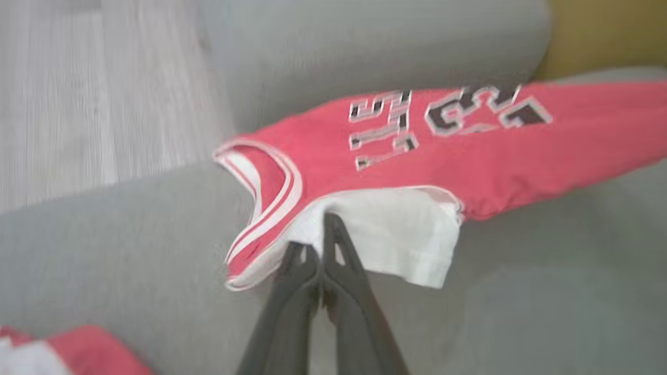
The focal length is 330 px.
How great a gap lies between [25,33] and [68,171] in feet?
1.602

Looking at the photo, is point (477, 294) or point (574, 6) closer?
point (477, 294)

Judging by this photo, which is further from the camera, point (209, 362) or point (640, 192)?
point (640, 192)

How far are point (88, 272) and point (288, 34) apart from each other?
1.237 feet

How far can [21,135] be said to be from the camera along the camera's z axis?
2.283 feet

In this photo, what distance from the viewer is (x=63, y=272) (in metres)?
0.263

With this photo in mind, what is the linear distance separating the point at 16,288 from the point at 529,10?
0.813 meters

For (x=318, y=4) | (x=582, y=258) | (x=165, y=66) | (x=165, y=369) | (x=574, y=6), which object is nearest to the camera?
(x=165, y=369)

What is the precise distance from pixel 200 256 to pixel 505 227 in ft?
0.976

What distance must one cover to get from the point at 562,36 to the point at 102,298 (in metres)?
0.789

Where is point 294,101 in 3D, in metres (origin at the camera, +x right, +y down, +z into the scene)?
(-0.053, -0.119, 0.452)

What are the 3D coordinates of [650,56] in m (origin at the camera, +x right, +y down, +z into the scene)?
(0.533, -0.220, 0.547)

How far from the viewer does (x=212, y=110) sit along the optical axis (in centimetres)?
80.4

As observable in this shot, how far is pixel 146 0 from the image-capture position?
94.2 centimetres

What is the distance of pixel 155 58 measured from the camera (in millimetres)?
852

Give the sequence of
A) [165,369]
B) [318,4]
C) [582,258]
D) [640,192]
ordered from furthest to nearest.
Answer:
[318,4]
[640,192]
[582,258]
[165,369]

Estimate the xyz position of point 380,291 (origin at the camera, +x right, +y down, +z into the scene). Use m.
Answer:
(0.041, 0.092, 0.286)

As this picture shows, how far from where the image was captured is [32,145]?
2.263ft

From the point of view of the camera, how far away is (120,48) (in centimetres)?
84.9

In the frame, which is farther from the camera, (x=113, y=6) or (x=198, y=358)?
(x=113, y=6)

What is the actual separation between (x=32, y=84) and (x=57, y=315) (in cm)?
82.1

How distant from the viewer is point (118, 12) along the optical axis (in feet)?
2.968

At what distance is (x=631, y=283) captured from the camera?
12.78 inches
